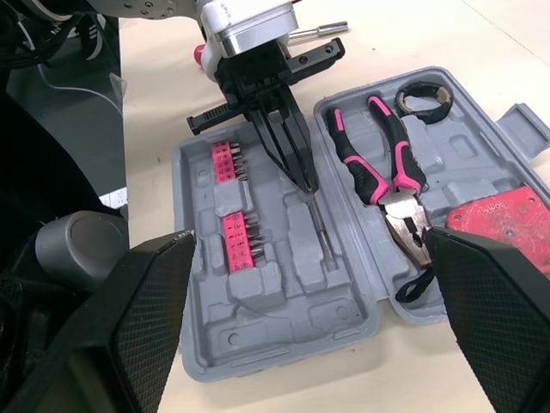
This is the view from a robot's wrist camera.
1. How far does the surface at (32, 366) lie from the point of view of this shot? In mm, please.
Roughly 252 mm.
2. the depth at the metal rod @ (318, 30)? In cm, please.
The depth is 39.4 cm.
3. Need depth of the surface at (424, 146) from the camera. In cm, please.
I'd estimate 25.2 cm.
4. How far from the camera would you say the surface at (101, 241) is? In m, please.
I'd estimate 0.358 m.
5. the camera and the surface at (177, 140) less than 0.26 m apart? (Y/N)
N.
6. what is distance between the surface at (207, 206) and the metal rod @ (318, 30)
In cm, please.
Roughly 26.2 cm in a straight line.
